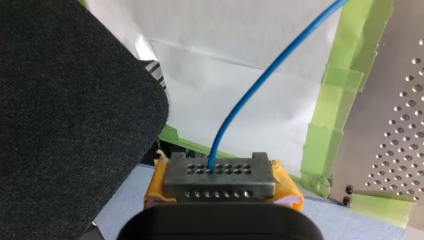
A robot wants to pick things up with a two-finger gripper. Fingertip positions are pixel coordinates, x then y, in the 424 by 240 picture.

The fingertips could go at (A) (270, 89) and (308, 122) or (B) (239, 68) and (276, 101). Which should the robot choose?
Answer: B

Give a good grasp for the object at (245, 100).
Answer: [[243, 68], [276, 97]]

